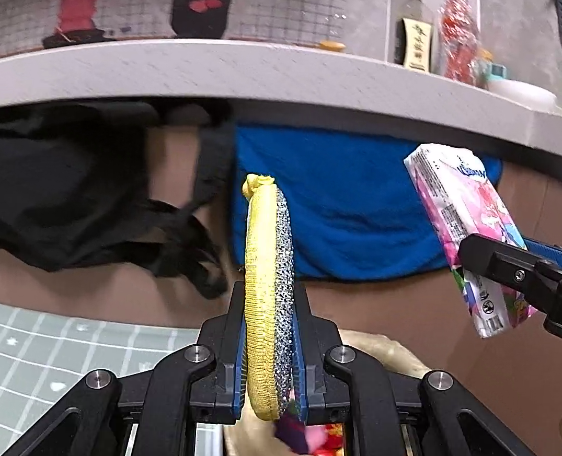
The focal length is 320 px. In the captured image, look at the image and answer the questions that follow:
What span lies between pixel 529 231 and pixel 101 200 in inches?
21.46

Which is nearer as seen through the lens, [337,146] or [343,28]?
[337,146]

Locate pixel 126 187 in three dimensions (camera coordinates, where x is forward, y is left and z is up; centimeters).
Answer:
(29.7, 15.6, 4.0)

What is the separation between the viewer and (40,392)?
238 millimetres

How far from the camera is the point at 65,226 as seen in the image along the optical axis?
0.288 m

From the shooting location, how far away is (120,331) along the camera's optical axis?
1.156ft

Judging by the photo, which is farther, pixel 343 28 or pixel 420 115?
pixel 343 28

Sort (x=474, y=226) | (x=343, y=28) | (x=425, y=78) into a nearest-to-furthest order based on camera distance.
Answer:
(x=474, y=226)
(x=425, y=78)
(x=343, y=28)

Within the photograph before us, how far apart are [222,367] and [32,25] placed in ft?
3.635

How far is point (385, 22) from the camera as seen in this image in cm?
77.3

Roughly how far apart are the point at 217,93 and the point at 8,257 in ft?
1.156

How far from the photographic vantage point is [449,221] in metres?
0.157

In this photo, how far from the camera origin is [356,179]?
1.087 ft

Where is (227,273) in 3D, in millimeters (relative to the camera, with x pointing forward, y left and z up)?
(361, 61, -52)

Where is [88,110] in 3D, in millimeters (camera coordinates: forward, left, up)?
(239, 174, 104)

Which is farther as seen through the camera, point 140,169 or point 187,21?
point 187,21

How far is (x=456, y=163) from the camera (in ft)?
0.545

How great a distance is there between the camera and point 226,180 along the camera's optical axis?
314mm

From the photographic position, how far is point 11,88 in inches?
8.67

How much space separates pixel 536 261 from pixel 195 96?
0.921ft

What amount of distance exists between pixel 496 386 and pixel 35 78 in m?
0.732

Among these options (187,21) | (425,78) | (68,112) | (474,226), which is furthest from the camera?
(187,21)

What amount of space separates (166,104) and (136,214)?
118 millimetres
